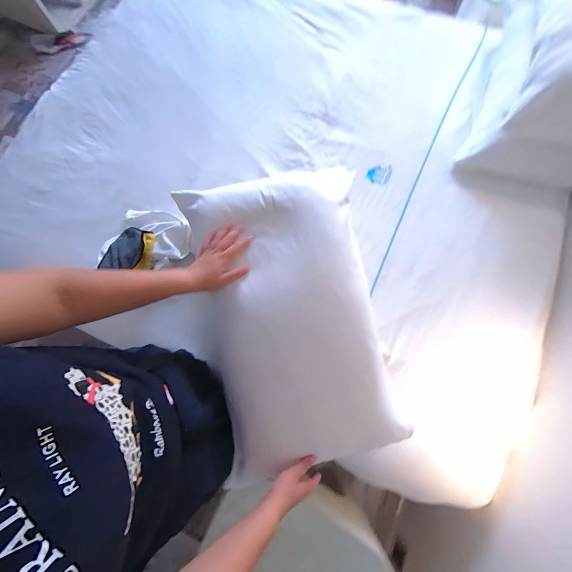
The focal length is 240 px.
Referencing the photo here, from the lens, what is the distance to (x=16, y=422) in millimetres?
173

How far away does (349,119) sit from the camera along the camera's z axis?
2.887 feet

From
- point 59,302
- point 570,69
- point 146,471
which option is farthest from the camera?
point 570,69

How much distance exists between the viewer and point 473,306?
0.721 m

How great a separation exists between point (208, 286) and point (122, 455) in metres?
0.308

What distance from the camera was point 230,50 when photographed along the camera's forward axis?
2.919ft

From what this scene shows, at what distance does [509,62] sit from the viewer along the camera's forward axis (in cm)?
76.3

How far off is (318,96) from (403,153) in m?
0.377

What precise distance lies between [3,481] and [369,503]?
4.171ft

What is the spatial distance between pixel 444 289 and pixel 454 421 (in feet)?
1.202

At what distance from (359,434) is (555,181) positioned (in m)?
0.921

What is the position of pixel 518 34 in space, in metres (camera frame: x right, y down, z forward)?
(0.714, -0.771, 0.752)

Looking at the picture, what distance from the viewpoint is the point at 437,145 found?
82.7cm

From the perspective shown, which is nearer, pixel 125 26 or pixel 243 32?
pixel 125 26

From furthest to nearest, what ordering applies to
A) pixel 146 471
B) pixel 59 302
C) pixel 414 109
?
pixel 414 109 > pixel 59 302 > pixel 146 471

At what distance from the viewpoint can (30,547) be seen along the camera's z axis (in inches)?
5.96

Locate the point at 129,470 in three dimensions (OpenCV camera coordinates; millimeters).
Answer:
(-152, 179, 237)

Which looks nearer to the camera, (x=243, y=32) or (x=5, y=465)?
(x=5, y=465)

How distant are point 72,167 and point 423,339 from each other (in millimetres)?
1195

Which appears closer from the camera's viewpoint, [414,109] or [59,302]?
[59,302]

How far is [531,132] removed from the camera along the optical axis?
0.660m

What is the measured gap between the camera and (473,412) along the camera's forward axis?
0.642 m

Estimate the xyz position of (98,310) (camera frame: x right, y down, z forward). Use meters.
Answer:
(-0.293, 0.039, 0.384)
